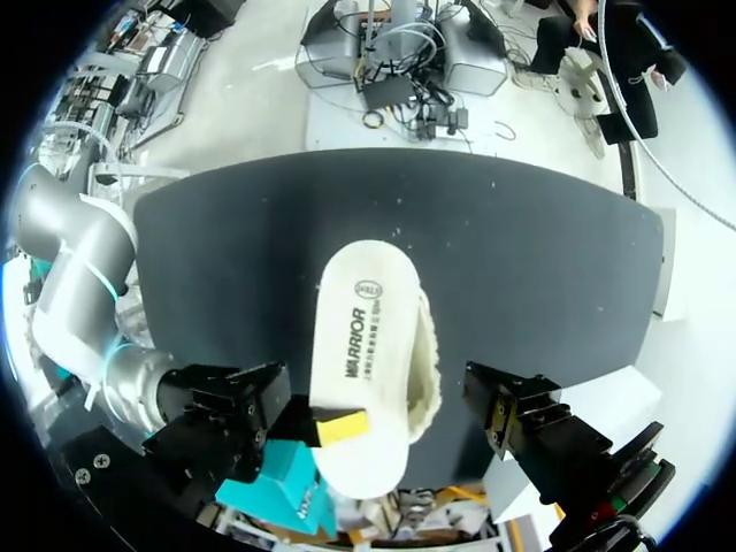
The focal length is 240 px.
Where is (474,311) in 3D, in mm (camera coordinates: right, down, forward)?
(133, 38, 306)

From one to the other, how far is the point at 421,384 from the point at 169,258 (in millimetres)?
463

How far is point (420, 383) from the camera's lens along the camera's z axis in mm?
260

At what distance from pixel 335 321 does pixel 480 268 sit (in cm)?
21.4

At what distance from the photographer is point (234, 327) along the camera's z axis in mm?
342

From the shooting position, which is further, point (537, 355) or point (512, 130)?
point (512, 130)

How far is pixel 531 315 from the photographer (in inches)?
11.88

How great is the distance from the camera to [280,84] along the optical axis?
83.7cm

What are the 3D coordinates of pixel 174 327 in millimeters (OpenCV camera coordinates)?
(-405, 90, 360)

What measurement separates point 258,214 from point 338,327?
0.753 feet

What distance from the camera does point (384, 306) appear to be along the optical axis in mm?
155

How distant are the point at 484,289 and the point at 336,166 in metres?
0.247

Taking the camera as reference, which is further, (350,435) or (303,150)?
(303,150)

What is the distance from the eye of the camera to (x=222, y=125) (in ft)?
2.971

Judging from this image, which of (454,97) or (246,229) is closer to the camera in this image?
(246,229)

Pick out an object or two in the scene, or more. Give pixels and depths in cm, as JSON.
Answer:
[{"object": "insole", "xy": [365, 344], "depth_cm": 15.9}, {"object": "sneaker", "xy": [427, 366], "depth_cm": 25.1}]

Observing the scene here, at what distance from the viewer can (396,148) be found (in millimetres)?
265

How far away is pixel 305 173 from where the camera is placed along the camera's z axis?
279mm
